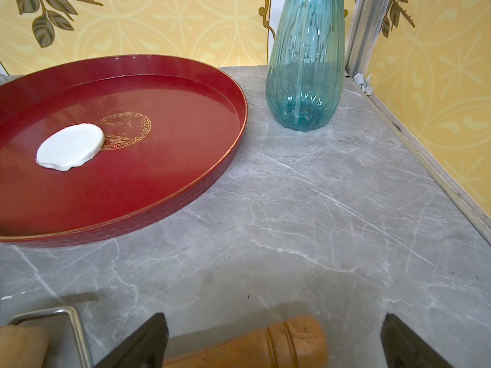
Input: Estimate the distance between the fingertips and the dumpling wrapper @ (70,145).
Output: My estimate: 27.4 cm.
